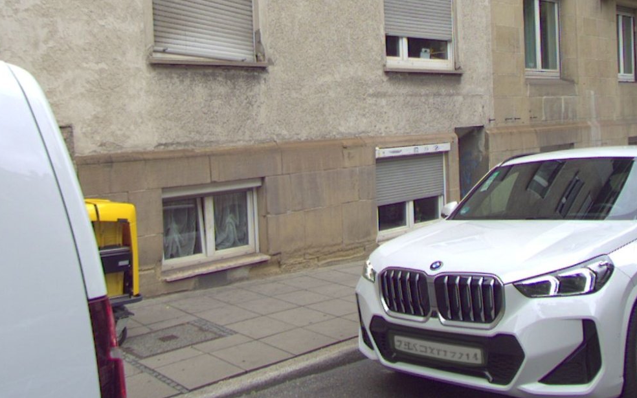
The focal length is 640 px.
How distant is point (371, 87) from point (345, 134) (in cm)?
84

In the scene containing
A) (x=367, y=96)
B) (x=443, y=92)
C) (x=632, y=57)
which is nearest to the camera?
(x=367, y=96)

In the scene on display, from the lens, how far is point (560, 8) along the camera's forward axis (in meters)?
13.5

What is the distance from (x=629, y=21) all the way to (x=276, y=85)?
12.2 meters

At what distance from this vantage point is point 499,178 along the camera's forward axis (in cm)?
556

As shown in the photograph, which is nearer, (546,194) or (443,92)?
(546,194)

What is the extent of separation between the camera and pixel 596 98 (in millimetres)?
14150

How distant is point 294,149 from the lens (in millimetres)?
8060

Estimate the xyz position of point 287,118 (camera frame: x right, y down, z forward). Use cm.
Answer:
(-39, -98, 808)

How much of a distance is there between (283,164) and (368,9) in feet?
8.79

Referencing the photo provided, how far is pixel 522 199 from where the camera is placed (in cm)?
618

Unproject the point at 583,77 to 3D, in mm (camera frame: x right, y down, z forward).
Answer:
(5459, -2424, 13653)

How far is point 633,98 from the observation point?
50.7 feet

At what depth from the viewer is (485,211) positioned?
202 inches

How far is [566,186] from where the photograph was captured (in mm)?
6020

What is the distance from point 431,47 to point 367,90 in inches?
77.7

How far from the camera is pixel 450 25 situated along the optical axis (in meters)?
10.6

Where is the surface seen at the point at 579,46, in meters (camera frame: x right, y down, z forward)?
(5.37, -3.04, 13.57)

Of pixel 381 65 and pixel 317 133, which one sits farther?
pixel 381 65

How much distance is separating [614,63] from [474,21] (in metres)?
5.54

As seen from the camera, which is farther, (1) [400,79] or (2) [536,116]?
(2) [536,116]

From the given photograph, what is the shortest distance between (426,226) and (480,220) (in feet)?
1.39

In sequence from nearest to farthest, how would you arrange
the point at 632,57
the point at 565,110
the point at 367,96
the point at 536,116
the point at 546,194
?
the point at 546,194
the point at 367,96
the point at 536,116
the point at 565,110
the point at 632,57
